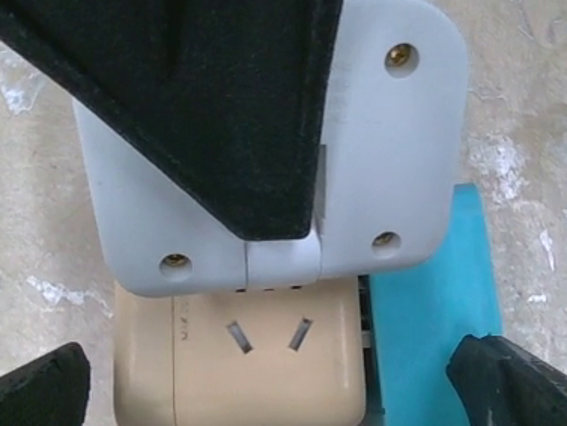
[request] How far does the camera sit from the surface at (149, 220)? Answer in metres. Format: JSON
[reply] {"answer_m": 0.112}
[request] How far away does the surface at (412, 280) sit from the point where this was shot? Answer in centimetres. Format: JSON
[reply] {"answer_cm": 15.4}
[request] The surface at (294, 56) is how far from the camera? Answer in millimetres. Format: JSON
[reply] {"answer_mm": 88}
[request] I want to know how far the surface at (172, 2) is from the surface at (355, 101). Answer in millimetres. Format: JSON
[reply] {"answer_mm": 34}
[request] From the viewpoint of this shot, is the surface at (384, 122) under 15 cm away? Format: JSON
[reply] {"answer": true}
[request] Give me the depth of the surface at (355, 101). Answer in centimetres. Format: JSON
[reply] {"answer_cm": 10.4}
